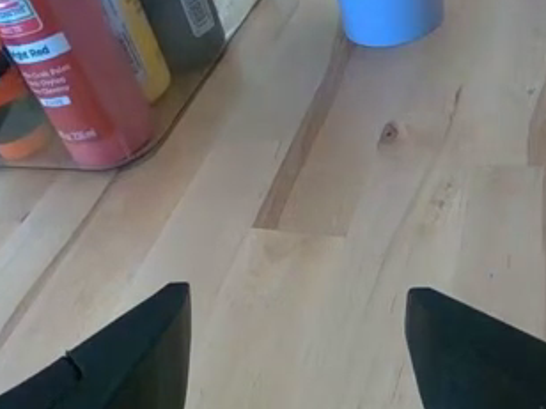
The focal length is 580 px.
In this image, the depth of the point at 254,209 is roughly twenty-six centimetres.
The distance separating the point at 87,289 and the point at 158,255 is roughly four centimetres.
The z-distance from the camera to the point at 484,383 is eight centimetres.
